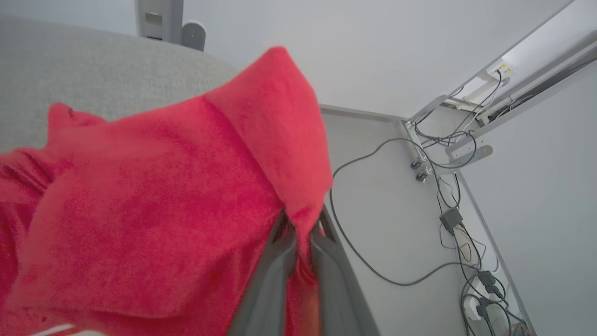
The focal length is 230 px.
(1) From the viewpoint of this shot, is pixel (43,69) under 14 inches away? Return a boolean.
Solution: True
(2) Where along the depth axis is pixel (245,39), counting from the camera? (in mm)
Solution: 507 millimeters or so.
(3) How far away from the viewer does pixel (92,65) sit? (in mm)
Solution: About 228 millimeters.
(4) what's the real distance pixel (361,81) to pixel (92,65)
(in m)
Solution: Straight line: 0.64 meters.
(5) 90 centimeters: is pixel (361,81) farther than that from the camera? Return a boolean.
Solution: False
